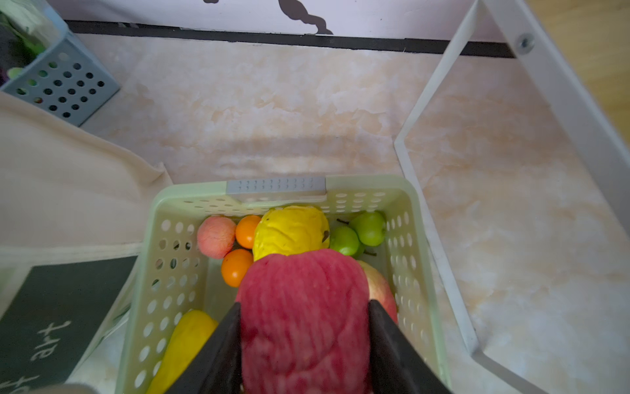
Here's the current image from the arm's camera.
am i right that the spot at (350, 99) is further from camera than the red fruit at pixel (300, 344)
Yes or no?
Yes.
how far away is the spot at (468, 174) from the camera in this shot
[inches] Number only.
9
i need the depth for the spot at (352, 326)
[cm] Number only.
8
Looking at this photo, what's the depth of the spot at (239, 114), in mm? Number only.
295
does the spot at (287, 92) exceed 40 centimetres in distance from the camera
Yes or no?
No.
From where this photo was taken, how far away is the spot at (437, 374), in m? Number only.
0.13
